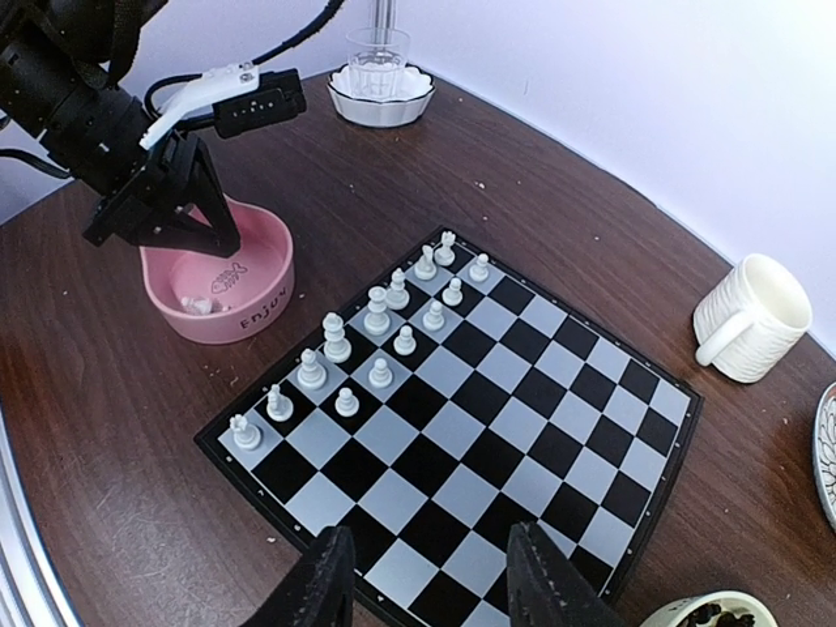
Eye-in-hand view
[request] Distance from the end of the fingers to the board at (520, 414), please. (Unit: mm)
[reply] 216mm from the fingertips.
[request] How far is the cup at (755, 314) in front of your fingers, counting only the gripper's forward direction? (Unit: mm)
[reply] Around 213mm to go.
[request] Does the pink bowl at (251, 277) lie closer than 430mm to the tips of the claw? Reply YES or NO.
[reply] YES.
